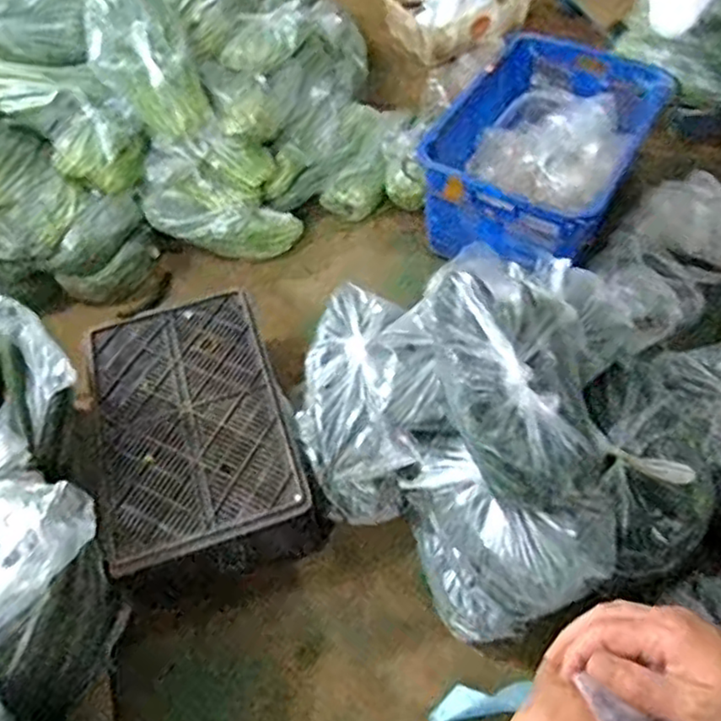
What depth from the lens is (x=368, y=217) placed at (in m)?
1.962

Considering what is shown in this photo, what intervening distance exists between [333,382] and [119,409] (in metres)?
0.516

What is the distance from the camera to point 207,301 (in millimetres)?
1554

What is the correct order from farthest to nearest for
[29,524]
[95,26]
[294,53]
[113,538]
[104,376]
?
1. [294,53]
2. [95,26]
3. [104,376]
4. [113,538]
5. [29,524]

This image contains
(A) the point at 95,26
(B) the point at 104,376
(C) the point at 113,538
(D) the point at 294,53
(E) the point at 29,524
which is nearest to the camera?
(E) the point at 29,524

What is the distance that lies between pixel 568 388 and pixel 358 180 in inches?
41.14

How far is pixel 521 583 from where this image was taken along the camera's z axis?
3.322ft

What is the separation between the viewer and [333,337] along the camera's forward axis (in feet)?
4.042

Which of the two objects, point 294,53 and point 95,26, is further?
point 294,53

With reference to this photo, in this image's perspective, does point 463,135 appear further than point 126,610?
Yes

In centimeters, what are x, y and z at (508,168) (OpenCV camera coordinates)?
(39.2, -51.2, 176.7)

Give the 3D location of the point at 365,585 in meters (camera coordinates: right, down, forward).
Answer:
(0.010, 0.478, 1.483)

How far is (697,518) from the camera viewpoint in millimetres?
1108

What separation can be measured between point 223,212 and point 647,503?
1266 mm

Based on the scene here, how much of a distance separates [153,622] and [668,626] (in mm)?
1144

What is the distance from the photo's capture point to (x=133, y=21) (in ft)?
5.368

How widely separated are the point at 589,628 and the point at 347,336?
2.746 feet

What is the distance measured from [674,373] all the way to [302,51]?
1.278m

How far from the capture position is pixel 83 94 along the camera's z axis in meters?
1.677

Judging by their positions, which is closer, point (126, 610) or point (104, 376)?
point (126, 610)

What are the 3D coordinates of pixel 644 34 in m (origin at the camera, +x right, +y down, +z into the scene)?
(0.840, -0.965, 1.938)

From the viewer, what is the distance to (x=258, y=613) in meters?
1.407

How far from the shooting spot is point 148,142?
5.733 ft
